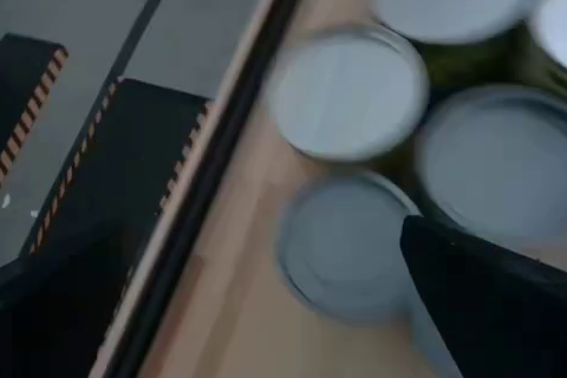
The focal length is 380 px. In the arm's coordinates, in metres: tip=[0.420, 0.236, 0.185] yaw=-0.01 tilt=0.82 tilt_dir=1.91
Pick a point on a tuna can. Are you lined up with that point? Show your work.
Tuna can: pixel (339, 260)
Where the gripper would land, going straight down: (315, 266)
Offset right in the image ~ 0.011 m
Offset up in the image ~ 0.002 m
Image right, in the arm's axes = (cos(yaw), sin(yaw)) = (cos(-0.01), sin(-0.01)) = (1.000, -0.010)
Image up, in the arm's axes = (-sin(yaw), cos(yaw)) = (0.010, 1.000)
Move = offset right * image right + offset up * image up = 0.011 * (1.000, -0.010) + 0.002 * (0.010, 1.000) = (0.011, 0.002) m
Target = tip + move = (0.420, 0.236) + (0.011, 0.002) = (0.431, 0.238) m
Distance to move = sqrt(0.011**2 + 0.002**2) = 0.011 m
Lined up (within 0.02 m)? 0.011 < 0.02, so yes
